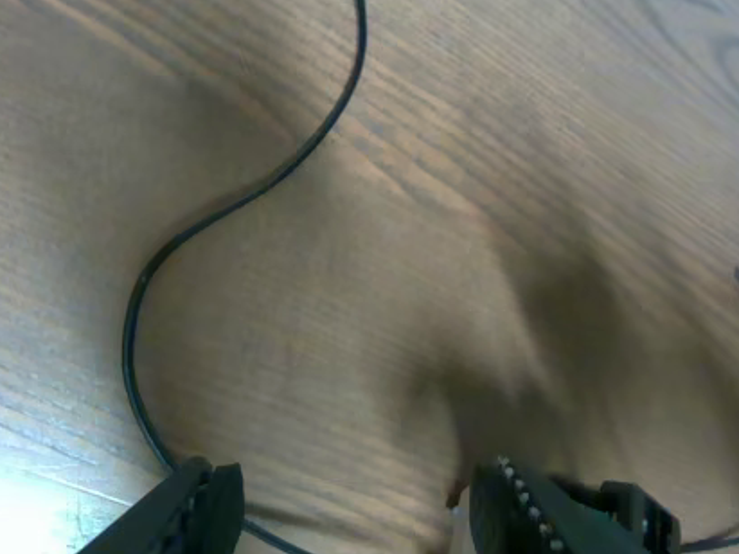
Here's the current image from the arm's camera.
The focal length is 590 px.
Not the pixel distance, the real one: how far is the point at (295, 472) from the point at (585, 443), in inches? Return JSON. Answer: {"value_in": 7.3}
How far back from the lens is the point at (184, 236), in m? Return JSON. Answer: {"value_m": 0.278}
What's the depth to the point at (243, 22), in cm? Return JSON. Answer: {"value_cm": 31.0}
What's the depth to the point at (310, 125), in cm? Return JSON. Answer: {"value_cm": 31.6}
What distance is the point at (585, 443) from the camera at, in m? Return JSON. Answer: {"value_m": 0.359}
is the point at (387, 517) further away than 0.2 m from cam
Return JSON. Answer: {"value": true}
